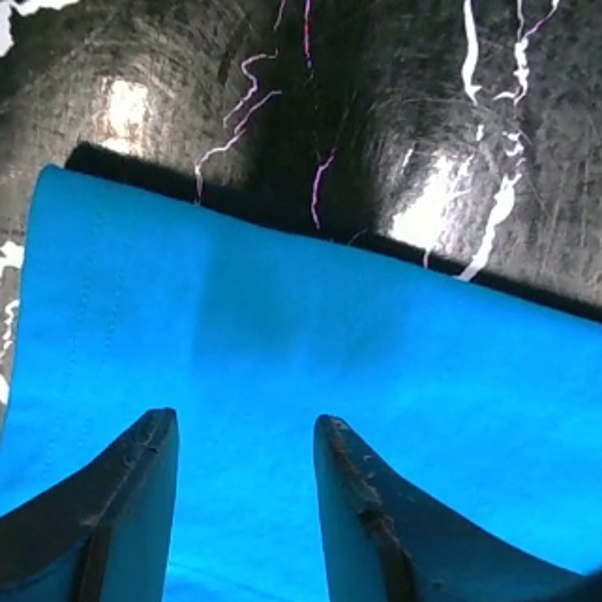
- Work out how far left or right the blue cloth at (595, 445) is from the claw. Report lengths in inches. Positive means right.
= 3.3
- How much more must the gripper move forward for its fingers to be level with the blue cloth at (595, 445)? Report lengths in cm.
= 1.2
